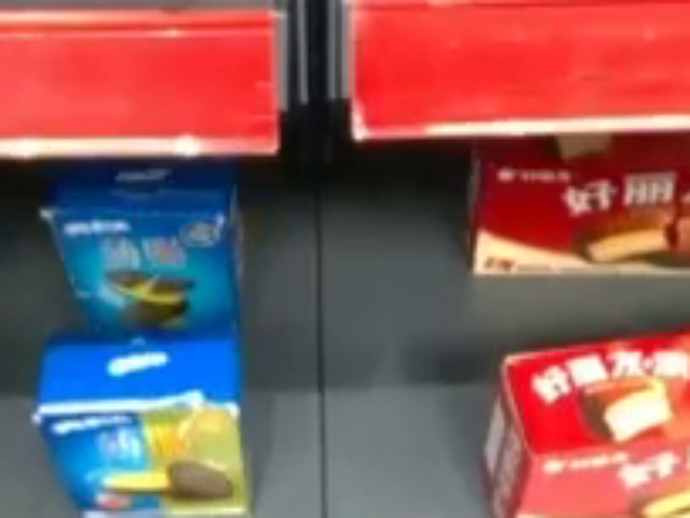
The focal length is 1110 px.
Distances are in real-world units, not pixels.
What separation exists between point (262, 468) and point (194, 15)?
41.2 cm

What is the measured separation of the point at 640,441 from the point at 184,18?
0.35 m

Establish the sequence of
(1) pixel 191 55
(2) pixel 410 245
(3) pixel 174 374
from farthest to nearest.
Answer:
1. (2) pixel 410 245
2. (3) pixel 174 374
3. (1) pixel 191 55

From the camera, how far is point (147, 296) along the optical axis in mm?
641

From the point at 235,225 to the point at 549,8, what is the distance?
1.166 ft

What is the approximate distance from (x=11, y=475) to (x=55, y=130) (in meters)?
0.39

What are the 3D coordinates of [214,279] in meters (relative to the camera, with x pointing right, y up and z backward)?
(-0.074, -0.011, -0.628)

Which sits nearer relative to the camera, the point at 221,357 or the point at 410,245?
the point at 221,357

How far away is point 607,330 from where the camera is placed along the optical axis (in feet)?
2.30

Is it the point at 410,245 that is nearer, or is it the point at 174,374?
the point at 174,374

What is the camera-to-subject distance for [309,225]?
74.6cm

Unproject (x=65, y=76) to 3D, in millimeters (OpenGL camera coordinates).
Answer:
(-76, 50, -296)

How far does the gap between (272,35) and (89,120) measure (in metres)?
0.06

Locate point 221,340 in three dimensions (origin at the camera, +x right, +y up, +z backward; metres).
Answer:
(-0.061, -0.040, -0.555)

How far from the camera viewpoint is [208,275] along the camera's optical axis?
625 mm

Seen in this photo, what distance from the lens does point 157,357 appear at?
547 mm

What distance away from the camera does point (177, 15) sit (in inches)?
11.32

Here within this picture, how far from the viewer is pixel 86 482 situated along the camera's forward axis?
0.59 meters

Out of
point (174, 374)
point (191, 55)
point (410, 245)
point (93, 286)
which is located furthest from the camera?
point (410, 245)

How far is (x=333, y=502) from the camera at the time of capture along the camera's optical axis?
64.4 centimetres

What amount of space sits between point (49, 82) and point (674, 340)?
1.240ft

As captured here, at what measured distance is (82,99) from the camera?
11.80 inches
